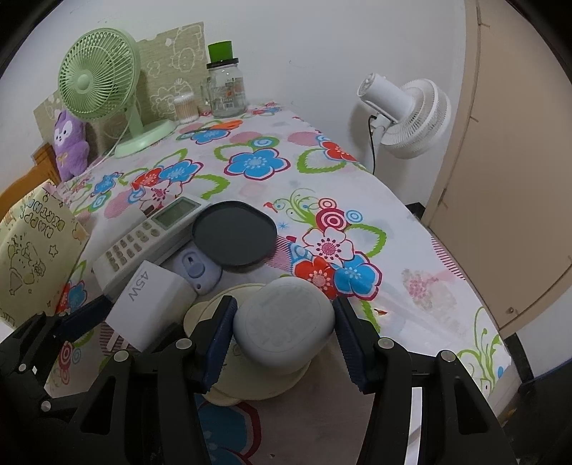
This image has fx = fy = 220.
Q: Tell me how far into the scene the spot at pixel (462,214) sits, measured from the camera. Report lengths in mm.
A: 848
Q: What's the depth to the spot at pixel (342,298)? Report lengths in mm.
A: 110
Q: I want to know how far the spot at pixel (271,319) is from the camera. Report lengths in mm.
A: 100
Q: How much distance separates the camera from the spot at pixel (346,224)? Report lengths in mm.
A: 182
Q: What distance is the spot at pixel (295,161) from the camera at? Report lengths in mm.
A: 258
